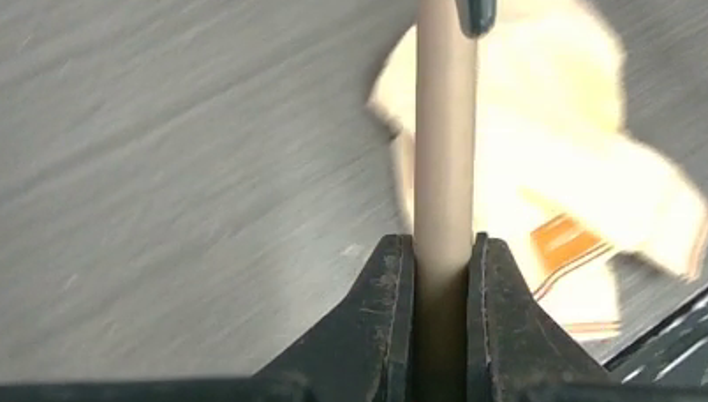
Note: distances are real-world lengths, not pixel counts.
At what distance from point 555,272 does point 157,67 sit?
0.742ft

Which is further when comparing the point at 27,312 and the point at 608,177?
the point at 608,177

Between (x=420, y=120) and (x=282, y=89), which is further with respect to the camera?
(x=282, y=89)

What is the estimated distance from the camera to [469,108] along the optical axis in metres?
0.116

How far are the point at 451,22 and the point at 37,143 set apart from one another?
313 mm

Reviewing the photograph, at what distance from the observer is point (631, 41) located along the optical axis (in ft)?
1.430

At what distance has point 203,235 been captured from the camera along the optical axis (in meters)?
0.385

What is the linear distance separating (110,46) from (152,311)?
132 millimetres

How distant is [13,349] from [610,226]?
29.6cm

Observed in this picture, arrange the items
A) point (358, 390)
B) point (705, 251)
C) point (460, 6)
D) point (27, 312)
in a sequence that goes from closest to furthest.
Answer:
point (358, 390) → point (460, 6) → point (27, 312) → point (705, 251)

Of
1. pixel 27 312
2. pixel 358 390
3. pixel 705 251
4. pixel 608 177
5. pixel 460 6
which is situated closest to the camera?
pixel 358 390

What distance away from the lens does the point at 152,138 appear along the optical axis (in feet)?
1.270

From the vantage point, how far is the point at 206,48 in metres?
0.397

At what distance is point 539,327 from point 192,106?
32.3 cm

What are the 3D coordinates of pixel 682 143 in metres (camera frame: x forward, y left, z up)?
(0.432, -0.196, 0.034)

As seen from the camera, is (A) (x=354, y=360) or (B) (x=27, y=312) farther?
(B) (x=27, y=312)

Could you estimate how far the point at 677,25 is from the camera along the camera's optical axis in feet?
1.451

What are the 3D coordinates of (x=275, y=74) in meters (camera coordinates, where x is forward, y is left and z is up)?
(0.401, 0.040, 0.066)

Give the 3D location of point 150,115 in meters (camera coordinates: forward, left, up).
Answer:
(0.388, 0.099, 0.043)

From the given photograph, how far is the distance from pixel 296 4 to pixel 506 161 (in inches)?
5.49

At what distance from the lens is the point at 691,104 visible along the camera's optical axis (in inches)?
17.20

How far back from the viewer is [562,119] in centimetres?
38.7

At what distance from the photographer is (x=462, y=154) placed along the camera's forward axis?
11.7 cm
